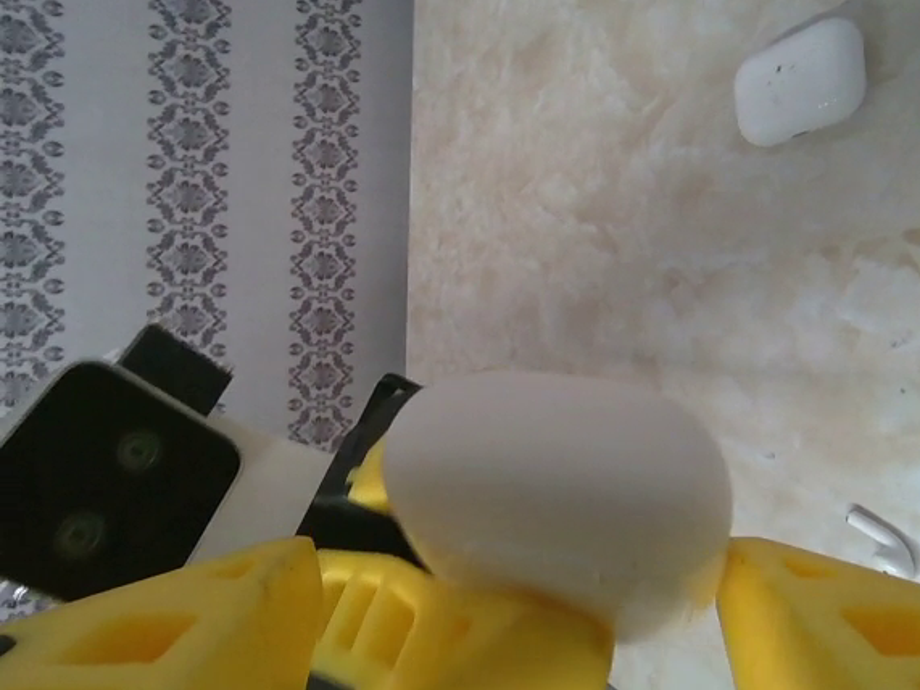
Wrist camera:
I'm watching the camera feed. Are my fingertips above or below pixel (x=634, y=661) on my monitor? above
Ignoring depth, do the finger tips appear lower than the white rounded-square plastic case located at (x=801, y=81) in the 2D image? yes
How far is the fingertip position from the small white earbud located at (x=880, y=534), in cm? 24 cm
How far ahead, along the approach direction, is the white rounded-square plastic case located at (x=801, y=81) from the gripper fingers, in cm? 23 cm
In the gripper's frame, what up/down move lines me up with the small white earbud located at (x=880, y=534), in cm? down 12 cm
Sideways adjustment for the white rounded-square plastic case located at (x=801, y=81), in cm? right 13 cm
